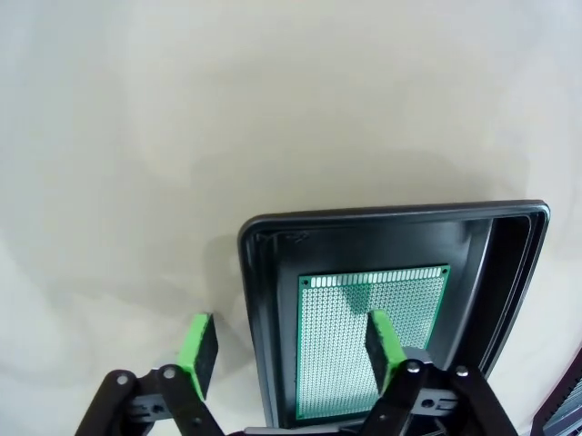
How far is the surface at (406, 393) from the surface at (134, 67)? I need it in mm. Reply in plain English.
The vector from the surface at (406, 393) to the surface at (134, 67) has a length of 150 millimeters.
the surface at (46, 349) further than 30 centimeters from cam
no
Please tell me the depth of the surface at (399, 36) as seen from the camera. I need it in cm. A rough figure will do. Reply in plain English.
The surface at (399, 36) appears at a camera distance of 11 centimeters.
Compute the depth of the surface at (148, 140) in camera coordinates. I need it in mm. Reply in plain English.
The range from the camera to the surface at (148, 140) is 120 millimeters.
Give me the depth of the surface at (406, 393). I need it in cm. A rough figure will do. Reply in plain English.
The distance between the lens and the surface at (406, 393) is 9 centimeters.
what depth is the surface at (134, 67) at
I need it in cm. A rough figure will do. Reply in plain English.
The distance from the camera to the surface at (134, 67) is 11 centimeters.
